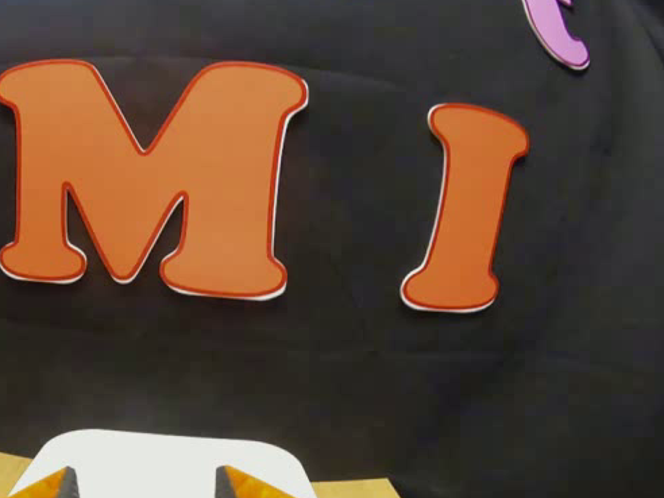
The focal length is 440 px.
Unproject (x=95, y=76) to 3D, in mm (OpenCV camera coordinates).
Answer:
(-245, -235, 404)

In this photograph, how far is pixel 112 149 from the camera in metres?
0.423

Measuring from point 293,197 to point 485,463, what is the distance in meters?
0.506

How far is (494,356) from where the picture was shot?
597 millimetres

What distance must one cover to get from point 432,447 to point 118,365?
19.03 inches

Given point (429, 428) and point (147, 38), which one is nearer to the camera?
point (147, 38)

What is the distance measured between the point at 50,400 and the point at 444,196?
0.602m

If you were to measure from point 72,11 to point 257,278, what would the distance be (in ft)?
1.442

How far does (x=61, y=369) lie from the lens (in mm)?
446

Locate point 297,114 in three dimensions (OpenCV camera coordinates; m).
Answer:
(-0.028, -0.174, 0.479)

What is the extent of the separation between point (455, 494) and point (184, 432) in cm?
43.7

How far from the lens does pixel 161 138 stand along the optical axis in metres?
0.437

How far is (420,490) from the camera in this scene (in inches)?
22.79

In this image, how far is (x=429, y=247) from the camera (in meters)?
0.546

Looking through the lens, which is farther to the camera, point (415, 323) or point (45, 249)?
point (415, 323)

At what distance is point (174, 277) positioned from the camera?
466 mm

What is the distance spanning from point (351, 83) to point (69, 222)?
38.7 centimetres

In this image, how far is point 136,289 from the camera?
457mm

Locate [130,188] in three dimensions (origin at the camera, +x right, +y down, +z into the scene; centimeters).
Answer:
(-21.8, -8.0, 43.5)

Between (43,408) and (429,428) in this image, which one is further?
(429,428)

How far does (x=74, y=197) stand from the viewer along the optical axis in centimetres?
41.6
